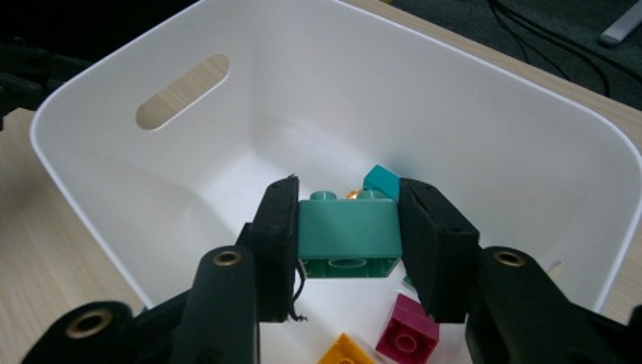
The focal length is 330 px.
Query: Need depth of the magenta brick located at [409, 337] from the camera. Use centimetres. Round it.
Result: About 21 cm
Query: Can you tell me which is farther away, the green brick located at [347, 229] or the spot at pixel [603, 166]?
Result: The spot at pixel [603, 166]
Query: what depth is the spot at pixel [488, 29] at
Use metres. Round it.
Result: About 1.40 m
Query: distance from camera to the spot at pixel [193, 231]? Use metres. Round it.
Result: About 0.29 m
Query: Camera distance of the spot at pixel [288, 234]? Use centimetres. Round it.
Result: About 7 cm
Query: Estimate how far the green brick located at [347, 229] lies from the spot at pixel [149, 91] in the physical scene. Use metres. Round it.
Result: About 0.19 m
